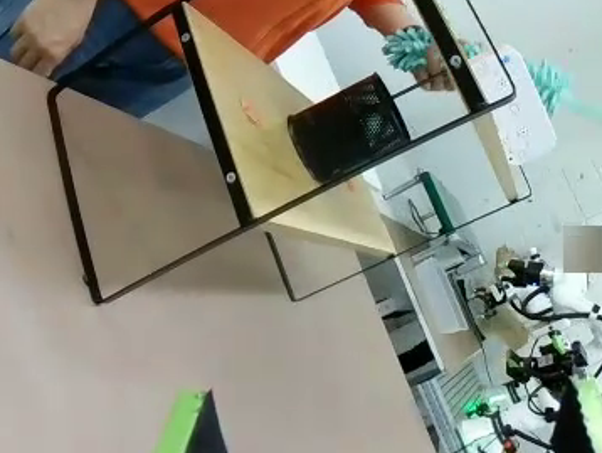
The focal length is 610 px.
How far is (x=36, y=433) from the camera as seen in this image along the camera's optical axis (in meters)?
0.36

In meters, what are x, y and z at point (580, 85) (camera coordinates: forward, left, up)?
(3.637, -1.824, 0.940)

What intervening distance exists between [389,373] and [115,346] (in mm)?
695

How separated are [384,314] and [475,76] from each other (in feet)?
5.64

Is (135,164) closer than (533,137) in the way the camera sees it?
Yes

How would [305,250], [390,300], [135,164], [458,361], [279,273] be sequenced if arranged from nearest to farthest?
[135,164], [279,273], [305,250], [390,300], [458,361]

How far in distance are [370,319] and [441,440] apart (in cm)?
104.2

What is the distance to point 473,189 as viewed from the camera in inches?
146.42

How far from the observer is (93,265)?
1.607ft

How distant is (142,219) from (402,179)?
2273 mm

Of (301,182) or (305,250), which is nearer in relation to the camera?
(301,182)

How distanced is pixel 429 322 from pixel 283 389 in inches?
55.12

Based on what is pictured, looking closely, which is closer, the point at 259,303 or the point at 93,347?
the point at 93,347

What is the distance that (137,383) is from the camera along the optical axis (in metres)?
0.48

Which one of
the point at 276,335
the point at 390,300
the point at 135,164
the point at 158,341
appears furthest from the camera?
the point at 390,300

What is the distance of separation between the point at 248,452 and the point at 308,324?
0.990 feet

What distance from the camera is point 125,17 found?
2.304ft

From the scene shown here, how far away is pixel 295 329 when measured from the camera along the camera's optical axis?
0.80 metres

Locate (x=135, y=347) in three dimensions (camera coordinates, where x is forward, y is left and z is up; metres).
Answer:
(0.498, 0.142, -0.102)

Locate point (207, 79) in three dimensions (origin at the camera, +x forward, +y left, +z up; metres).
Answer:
(0.454, 0.073, 0.111)

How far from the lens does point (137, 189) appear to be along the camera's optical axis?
24.08 inches

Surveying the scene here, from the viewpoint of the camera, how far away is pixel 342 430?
2.598 ft

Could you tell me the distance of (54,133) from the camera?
0.52m
